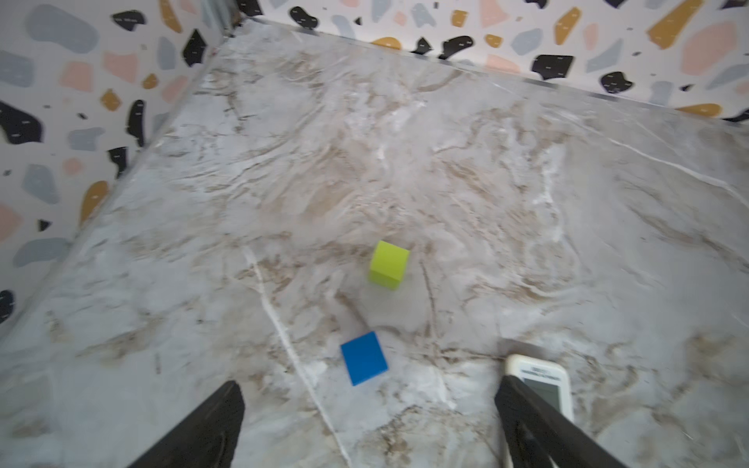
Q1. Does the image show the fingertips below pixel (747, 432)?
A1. No

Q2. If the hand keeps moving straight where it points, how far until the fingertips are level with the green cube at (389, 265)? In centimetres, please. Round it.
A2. 14 centimeters

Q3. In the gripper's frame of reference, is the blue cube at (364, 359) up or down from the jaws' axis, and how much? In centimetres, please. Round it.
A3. Down: 8 centimeters

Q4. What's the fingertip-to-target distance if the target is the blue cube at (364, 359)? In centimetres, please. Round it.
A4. 11 centimeters

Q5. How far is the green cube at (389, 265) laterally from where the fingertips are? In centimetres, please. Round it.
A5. Right: 2 centimeters

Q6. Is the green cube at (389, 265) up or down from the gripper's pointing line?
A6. Down

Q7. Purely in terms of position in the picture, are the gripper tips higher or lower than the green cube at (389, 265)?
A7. Lower

